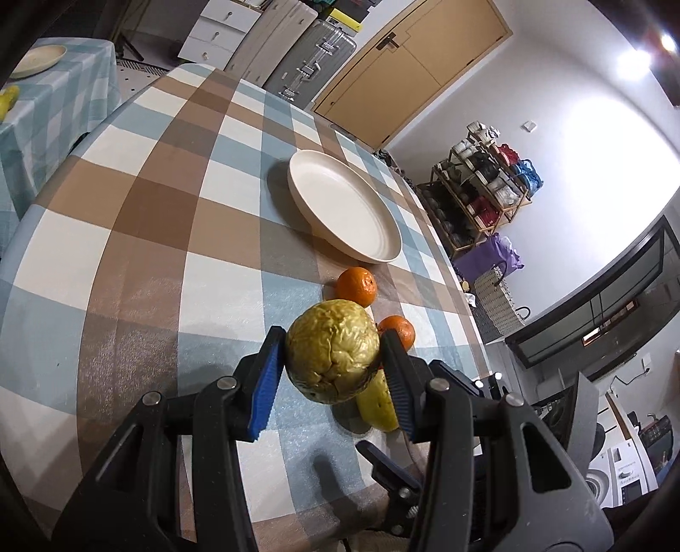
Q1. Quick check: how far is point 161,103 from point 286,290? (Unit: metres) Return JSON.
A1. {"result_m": 0.380}

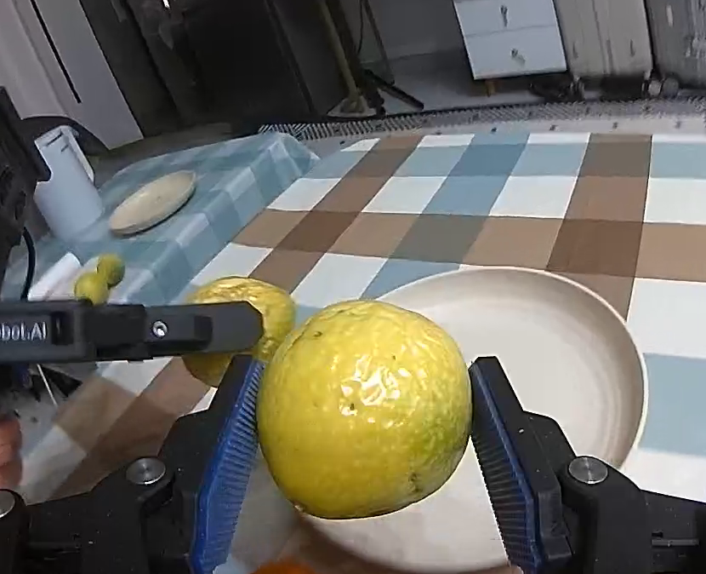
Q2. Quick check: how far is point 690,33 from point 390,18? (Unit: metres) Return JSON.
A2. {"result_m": 1.744}

